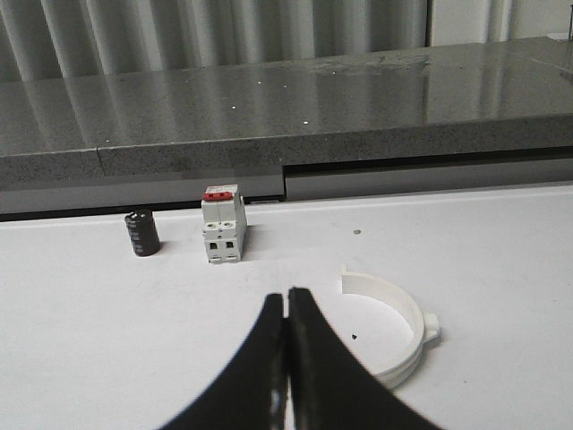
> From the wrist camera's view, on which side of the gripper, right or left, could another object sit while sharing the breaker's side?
left
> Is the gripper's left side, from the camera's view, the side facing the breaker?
yes
